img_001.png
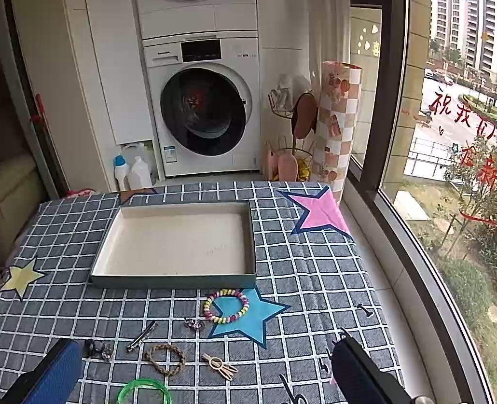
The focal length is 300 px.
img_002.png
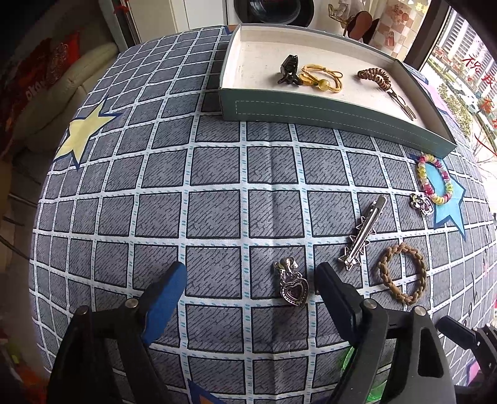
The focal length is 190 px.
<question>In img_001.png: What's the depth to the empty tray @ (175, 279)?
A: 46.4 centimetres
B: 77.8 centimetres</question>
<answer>A</answer>
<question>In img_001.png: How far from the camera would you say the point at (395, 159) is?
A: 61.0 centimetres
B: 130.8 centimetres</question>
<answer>B</answer>
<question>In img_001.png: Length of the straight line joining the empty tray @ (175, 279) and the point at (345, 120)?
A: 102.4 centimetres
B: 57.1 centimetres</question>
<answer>A</answer>
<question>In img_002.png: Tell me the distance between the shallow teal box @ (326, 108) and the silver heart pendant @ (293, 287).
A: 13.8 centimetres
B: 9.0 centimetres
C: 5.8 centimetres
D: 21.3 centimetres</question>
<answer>A</answer>
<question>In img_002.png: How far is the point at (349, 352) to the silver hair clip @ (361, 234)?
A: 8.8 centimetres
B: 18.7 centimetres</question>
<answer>A</answer>
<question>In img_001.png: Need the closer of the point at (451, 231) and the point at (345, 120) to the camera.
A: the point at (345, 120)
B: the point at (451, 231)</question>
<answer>B</answer>
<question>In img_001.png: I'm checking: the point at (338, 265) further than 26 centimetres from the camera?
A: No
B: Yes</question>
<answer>B</answer>
